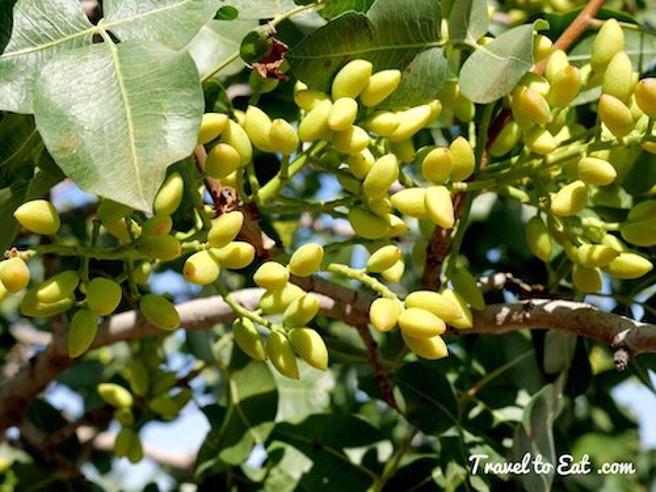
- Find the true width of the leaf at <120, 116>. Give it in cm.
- It measures about 5.6 centimeters.
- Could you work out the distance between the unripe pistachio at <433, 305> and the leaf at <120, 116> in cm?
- I get 14.0 centimeters.
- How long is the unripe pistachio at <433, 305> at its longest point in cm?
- Roughly 2.1 centimeters.
